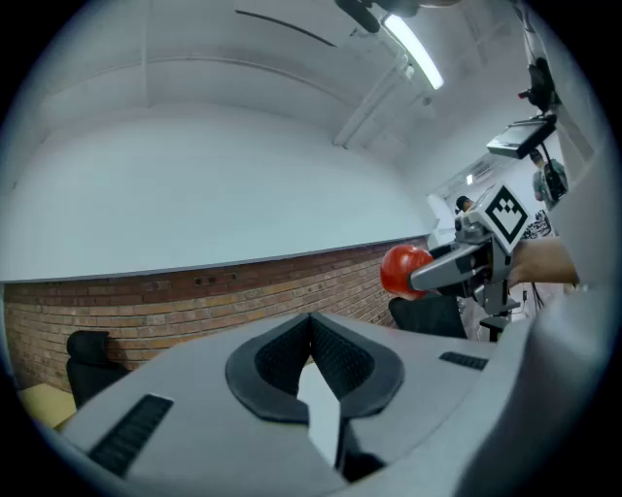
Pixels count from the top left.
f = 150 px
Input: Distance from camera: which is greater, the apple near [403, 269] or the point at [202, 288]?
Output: The point at [202, 288]
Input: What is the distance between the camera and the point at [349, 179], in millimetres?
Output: Roughly 1485 mm
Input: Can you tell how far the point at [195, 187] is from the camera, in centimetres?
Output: Roughly 67.5 cm
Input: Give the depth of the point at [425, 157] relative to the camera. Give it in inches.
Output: Roughly 90.8 in
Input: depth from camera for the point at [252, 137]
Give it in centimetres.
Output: Roughly 102.9 cm
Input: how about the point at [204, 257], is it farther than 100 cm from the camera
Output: No
